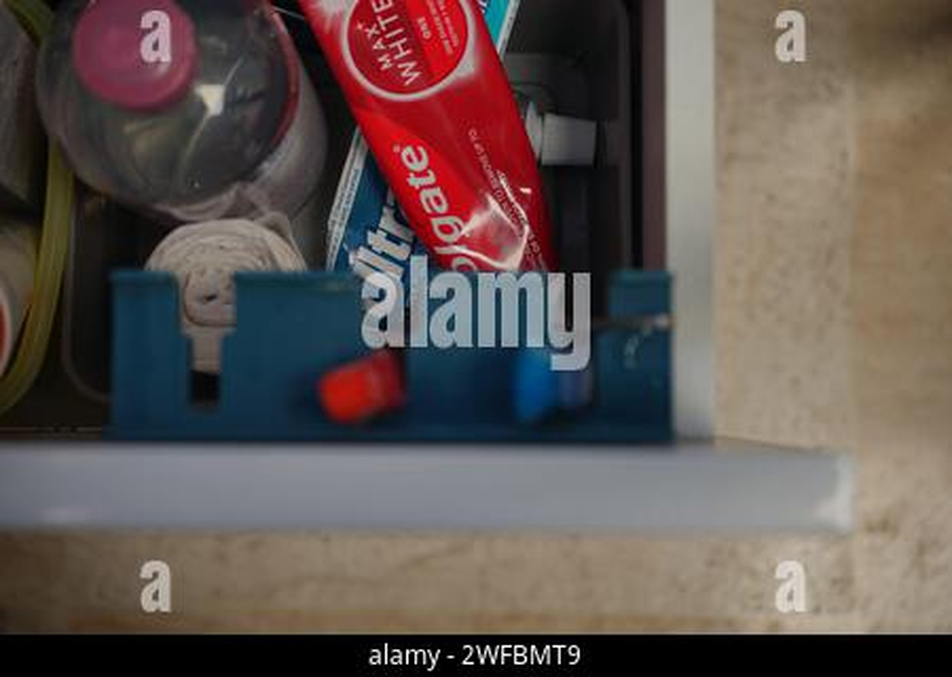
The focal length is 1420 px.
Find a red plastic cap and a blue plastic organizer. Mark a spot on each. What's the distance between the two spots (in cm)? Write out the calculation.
Red plastic cap: pixel (362, 390), depth ≈ 52.3 cm
Blue plastic organizer: pixel (331, 339), depth ≈ 53.8 cm
Gap in the image plane ≈ 2.3 cm
Depth gap = 53.8 − 52.3 = 1.5 cm
Straight-line distance = √(gap in the image plane² + depth gap²) = √(2.3² + 1.5²) = 2.7 cm
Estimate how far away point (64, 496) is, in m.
0.49
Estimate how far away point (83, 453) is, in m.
0.49
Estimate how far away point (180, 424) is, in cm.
53.4
